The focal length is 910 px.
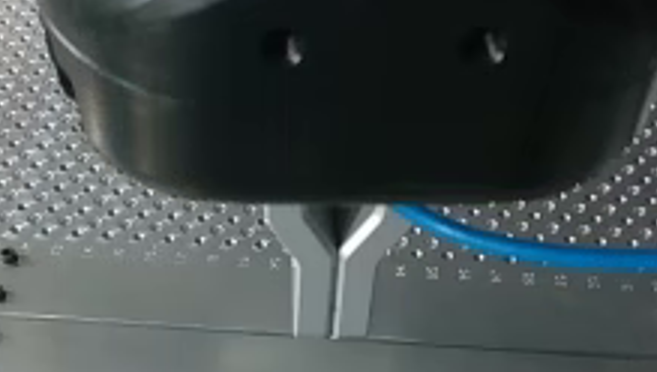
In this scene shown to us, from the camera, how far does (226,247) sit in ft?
1.90

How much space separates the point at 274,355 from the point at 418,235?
0.446 feet

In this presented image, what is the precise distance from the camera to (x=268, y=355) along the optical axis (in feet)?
1.72

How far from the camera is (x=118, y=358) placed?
51.3cm

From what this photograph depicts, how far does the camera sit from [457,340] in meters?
0.54

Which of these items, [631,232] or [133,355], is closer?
[133,355]

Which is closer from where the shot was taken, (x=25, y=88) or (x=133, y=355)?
(x=133, y=355)

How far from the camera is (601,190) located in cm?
64.4

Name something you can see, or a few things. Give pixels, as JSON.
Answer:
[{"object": "cable", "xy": [637, 253]}]

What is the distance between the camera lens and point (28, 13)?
0.74 meters

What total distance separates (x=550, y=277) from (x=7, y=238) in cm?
34.6

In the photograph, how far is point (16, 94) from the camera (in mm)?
673

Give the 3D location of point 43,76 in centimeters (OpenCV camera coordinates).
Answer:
(-21.6, -8.3, 69.0)

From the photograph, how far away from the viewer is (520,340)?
545mm

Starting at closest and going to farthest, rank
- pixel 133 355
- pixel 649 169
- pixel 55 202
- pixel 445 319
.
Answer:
pixel 133 355, pixel 445 319, pixel 55 202, pixel 649 169

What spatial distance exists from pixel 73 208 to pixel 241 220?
112 millimetres

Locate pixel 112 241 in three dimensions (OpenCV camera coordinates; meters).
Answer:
(-0.139, 0.035, 0.577)

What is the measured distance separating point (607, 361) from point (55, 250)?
1.125ft
